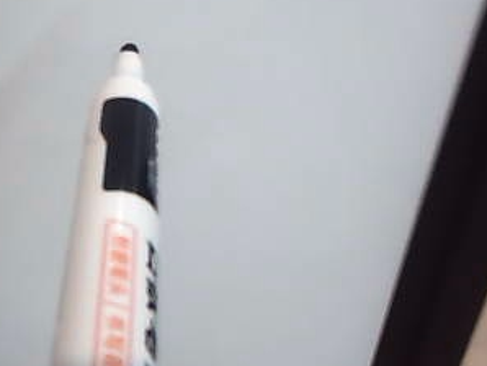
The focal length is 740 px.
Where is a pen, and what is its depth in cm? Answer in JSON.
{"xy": [121, 250], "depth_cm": 11.5}
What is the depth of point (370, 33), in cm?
28.9
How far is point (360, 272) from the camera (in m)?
0.349
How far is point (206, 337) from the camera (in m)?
0.380
